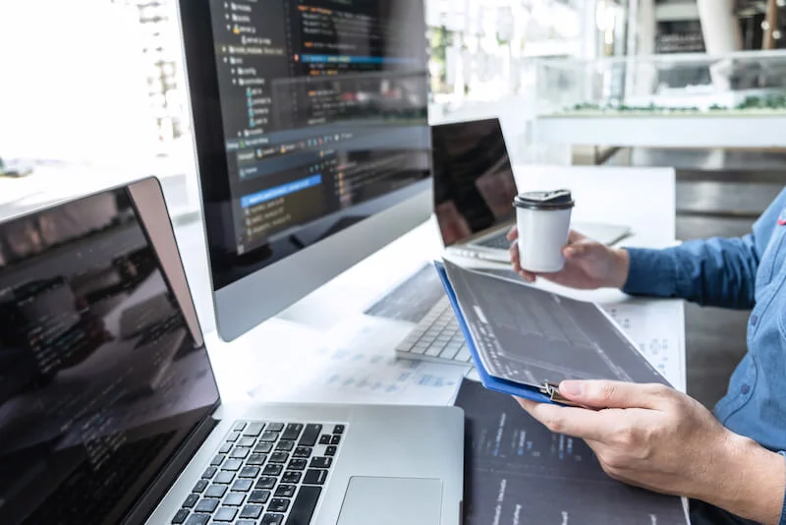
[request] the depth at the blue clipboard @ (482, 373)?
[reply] Roughly 901 mm from the viewpoint.
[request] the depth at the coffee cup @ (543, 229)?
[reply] Roughly 1264 mm from the viewpoint.
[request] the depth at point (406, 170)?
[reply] Roughly 1472 mm from the viewpoint.
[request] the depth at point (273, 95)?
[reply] Roughly 1091 mm from the viewpoint.
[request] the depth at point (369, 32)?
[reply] Roughly 1335 mm from the viewpoint.
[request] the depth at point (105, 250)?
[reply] Roughly 885 mm from the viewpoint.
